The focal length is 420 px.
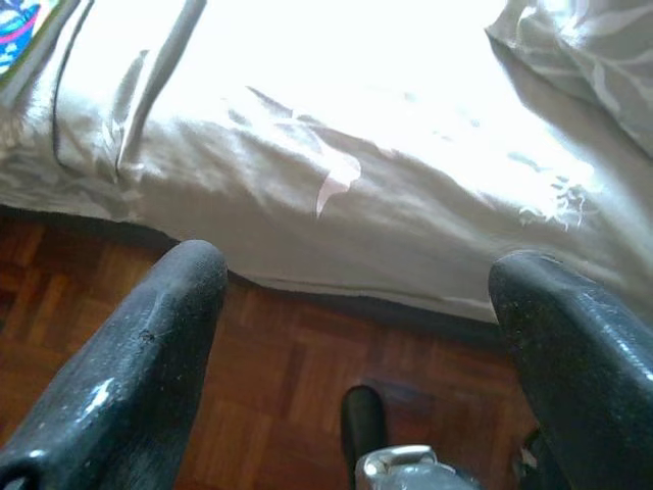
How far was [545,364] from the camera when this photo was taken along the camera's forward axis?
0.08 metres

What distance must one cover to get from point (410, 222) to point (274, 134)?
0.12 metres

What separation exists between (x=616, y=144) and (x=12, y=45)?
0.46m

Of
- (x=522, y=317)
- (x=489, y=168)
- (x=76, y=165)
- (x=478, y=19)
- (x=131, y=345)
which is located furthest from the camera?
(x=76, y=165)

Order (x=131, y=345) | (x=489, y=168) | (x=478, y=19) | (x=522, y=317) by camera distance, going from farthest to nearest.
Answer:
(x=478, y=19)
(x=489, y=168)
(x=522, y=317)
(x=131, y=345)

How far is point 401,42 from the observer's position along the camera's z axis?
0.32m

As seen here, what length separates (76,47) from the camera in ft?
1.09

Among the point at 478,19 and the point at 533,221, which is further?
the point at 478,19

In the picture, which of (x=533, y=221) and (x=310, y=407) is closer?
(x=533, y=221)

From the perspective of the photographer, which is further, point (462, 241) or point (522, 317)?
point (462, 241)

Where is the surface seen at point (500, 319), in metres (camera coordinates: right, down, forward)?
(0.041, 0.018, 0.099)

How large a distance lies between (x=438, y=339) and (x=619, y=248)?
1.379 ft

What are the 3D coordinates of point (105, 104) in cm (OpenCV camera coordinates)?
(-17.9, -11.3, 32.6)

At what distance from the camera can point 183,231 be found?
0.38m

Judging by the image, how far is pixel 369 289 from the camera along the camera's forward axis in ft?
1.23

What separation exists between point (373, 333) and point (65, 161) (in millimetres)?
501

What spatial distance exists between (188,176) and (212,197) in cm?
2.6

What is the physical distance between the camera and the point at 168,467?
0.07m

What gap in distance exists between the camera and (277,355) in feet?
2.26

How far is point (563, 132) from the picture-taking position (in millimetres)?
288

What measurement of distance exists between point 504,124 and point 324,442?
55.7cm

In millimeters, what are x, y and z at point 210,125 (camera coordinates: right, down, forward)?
(-92, -93, 317)

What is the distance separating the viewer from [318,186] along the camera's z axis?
0.31 m
